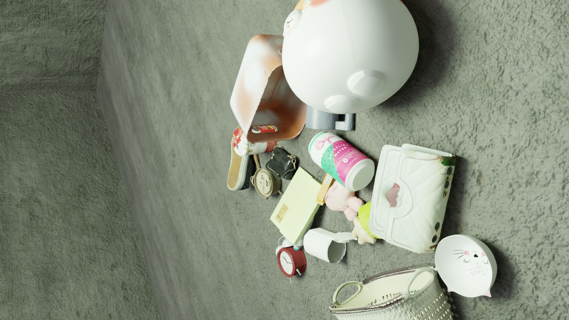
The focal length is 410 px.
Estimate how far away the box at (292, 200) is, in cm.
116.0
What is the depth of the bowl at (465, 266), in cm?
76.4
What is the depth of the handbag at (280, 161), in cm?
123.0
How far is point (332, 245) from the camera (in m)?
1.03
